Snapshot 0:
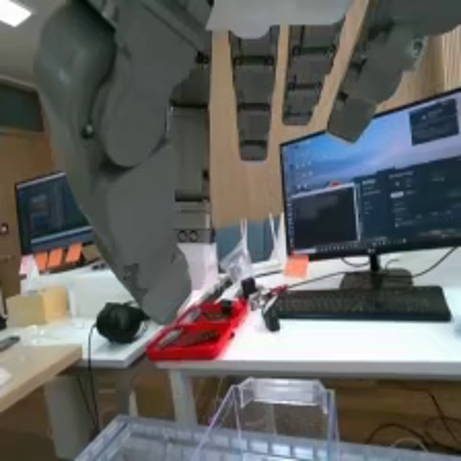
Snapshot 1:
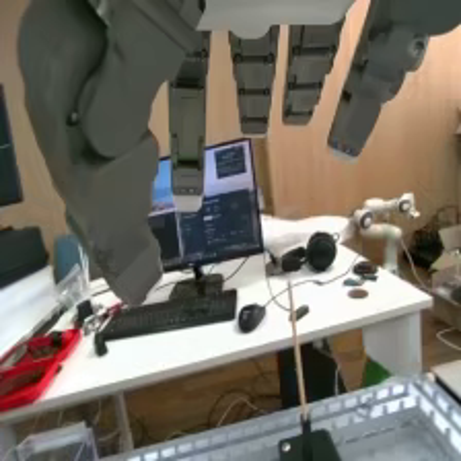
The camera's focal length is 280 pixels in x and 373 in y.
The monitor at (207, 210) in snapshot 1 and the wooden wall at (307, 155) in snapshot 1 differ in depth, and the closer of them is the monitor.
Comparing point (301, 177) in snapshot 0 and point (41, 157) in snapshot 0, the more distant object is point (41, 157) in snapshot 0.
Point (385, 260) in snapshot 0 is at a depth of 1.06 meters.
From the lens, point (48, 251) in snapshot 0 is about 1.59 meters away.
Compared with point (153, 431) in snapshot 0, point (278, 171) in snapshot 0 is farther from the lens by 2.37 meters.
